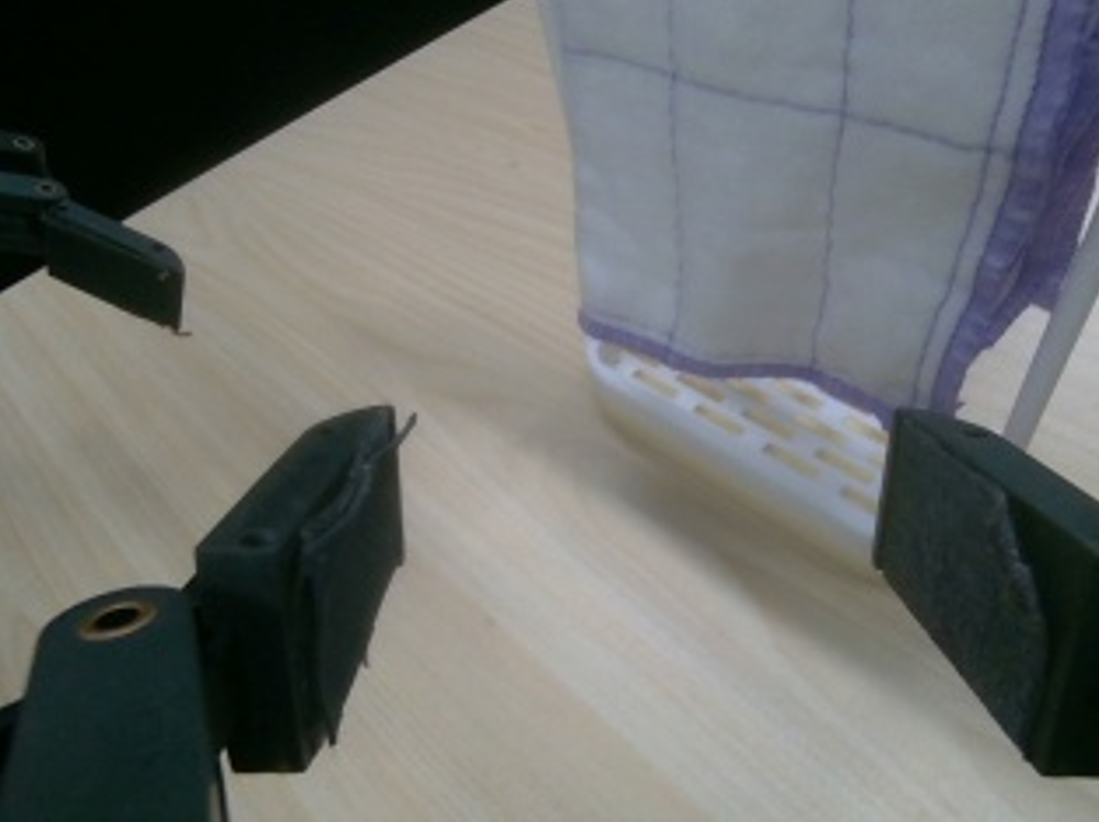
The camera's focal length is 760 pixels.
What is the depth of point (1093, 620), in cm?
6.7
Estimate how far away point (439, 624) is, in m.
0.265
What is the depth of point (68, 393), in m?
0.383
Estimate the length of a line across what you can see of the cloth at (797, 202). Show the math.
Real size ≈ 13.0 cm
Edges: (579, 202), (1086, 202)
Apparent size = 1086 - 579 = 507 px
